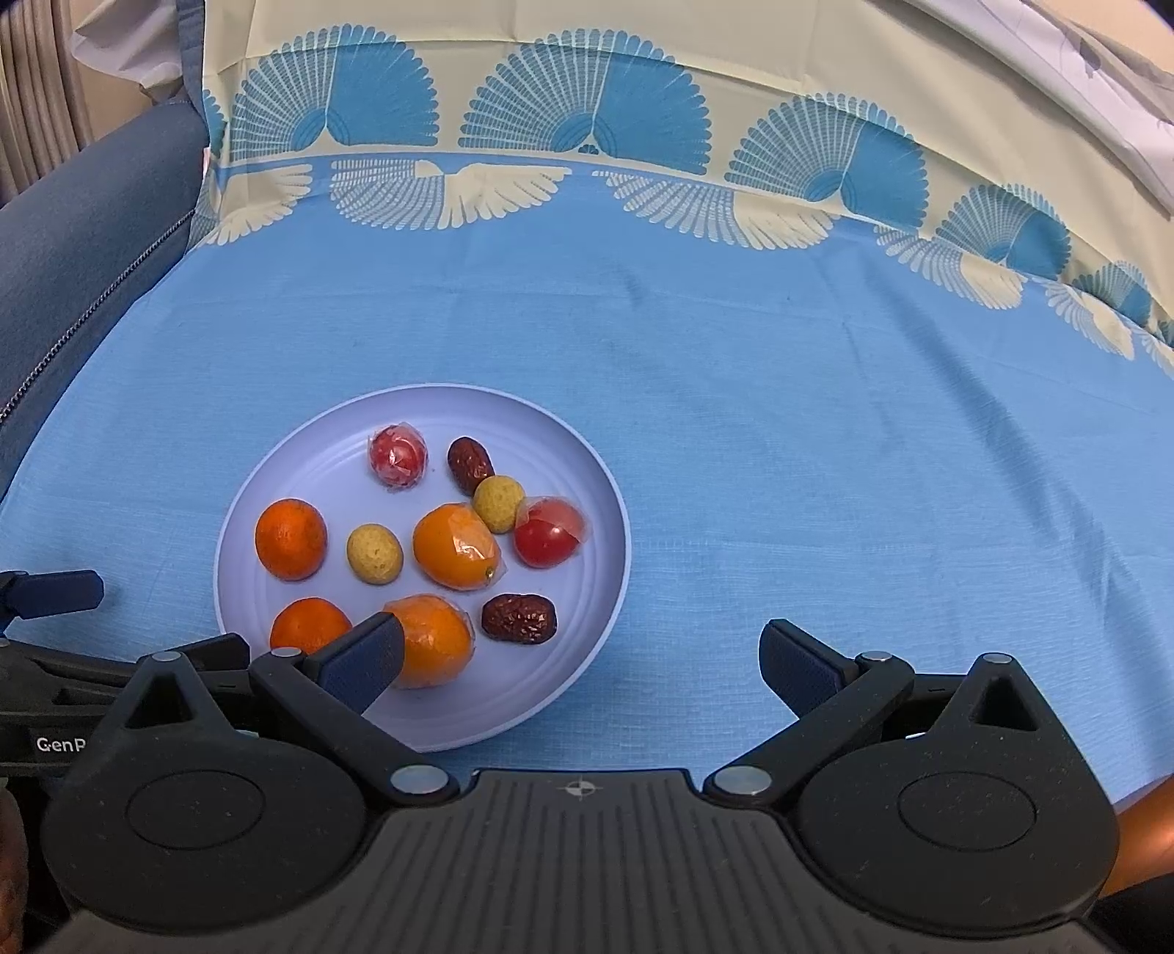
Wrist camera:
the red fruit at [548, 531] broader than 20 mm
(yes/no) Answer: yes
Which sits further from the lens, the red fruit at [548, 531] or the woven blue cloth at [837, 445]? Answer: the woven blue cloth
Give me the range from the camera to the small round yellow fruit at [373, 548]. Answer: approximately 0.230 m
